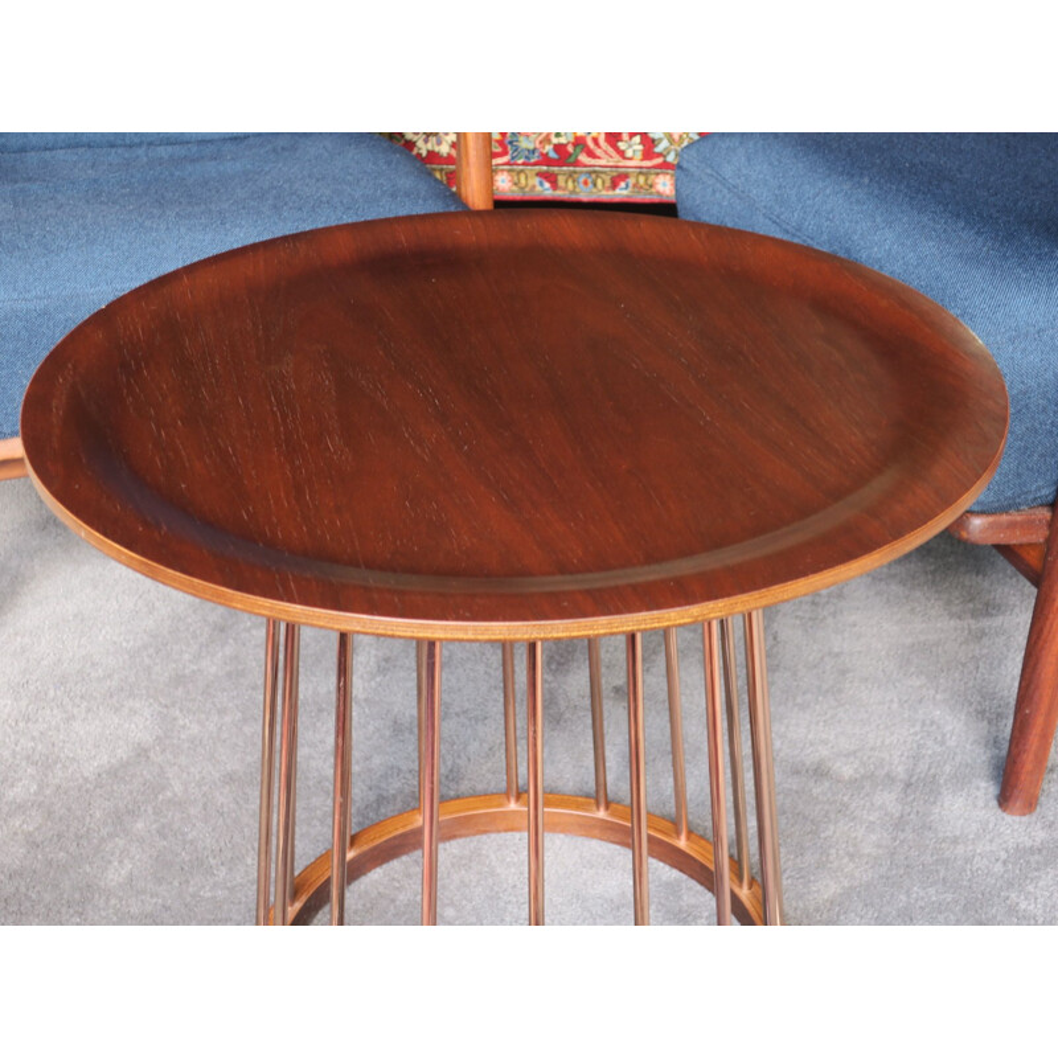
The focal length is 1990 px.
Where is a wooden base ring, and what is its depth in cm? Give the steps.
Location: (515, 821)
Edge pixels: (296, 877), (737, 865)
Size in pixels = √((737 - 296)² + (877 - 865)²) = 441 px
Physical size ≈ 32.1 cm
Distance = focal length · physical size / size in pixels = 1990 · 32.1 / 441 = 144.9 cm
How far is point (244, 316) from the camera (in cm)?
123.4
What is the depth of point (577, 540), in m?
1.007
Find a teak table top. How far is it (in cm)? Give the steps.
Location: (512, 422)
Edge pixels: (23, 435), (1001, 415)
Size in pixels = √((1001 - 23)² + (435 - 415)²) = 978 px
Physical size ≈ 54.5 cm
Distance = focal length · physical size / size in pixels = 1990 · 54.5 / 978 = 110.9 cm
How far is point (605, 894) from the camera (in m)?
1.432
